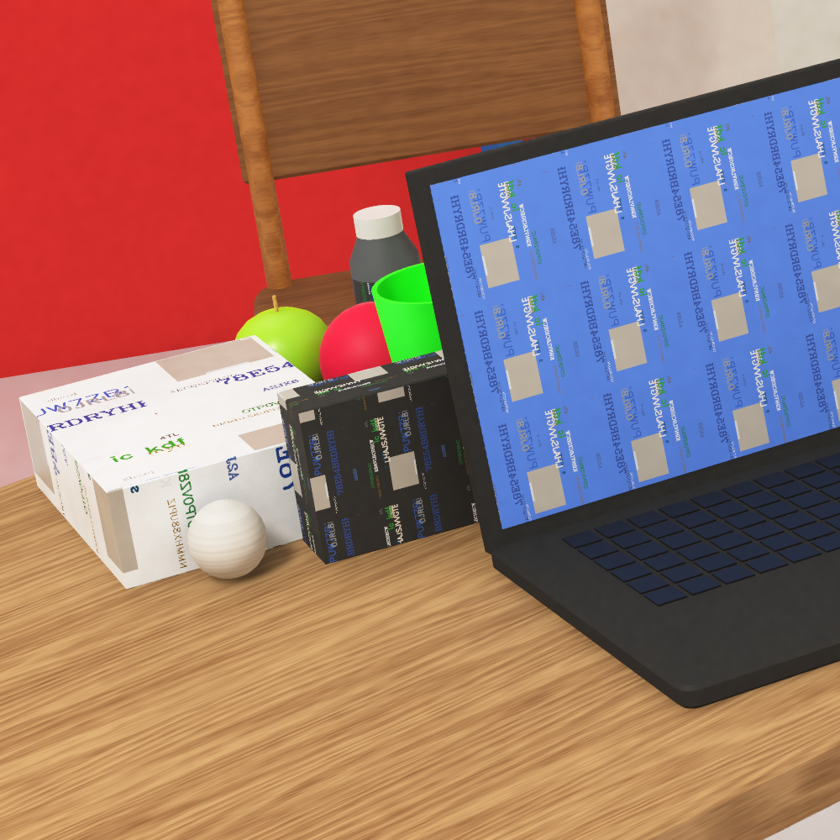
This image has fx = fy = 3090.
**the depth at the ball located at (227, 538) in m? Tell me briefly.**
Maybe 1.64 metres.

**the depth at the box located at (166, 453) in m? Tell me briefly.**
Maybe 1.70 metres.

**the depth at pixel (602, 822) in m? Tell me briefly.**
Maybe 1.34 metres.

